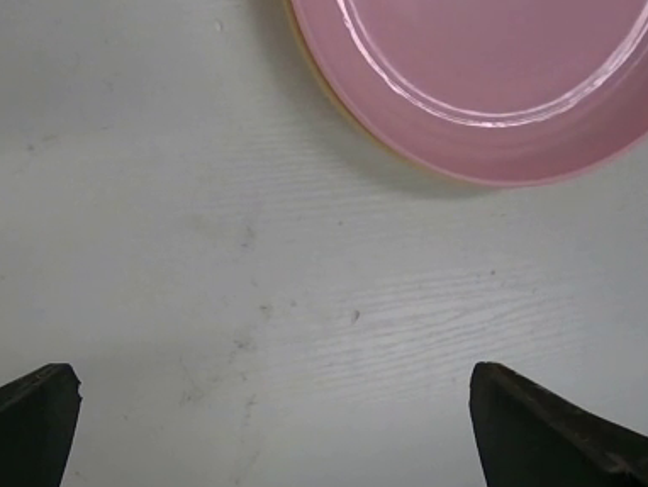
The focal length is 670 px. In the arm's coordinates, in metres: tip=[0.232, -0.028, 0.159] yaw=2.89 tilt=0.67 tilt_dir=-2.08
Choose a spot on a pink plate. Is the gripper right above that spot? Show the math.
Pink plate: at (511, 33)
Where the gripper would land: (214, 258)
Error right in the image ≈ 0.127 m
Error up in the image ≈ 0.095 m
Image right, in the arm's axes = (cos(yaw), sin(yaw)) = (cos(2.89), sin(2.89)) = (-0.969, 0.249)
Image up, in the arm's axes = (-sin(yaw), cos(yaw)) = (-0.249, -0.969)
Move = error right × image right + error up × image up = 0.127 × (-0.969, 0.249) + 0.095 × (-0.249, -0.969) = (-0.147, -0.060) m
New position = tip + move = (0.232, -0.028) + (-0.147, -0.060) = (0.085, -0.088) m
Length of the move = √((-0.147)² + (-0.060)²) = 0.159 m
Lined up (within 0.02 m)? 0.159 ≥ 0.02, so no
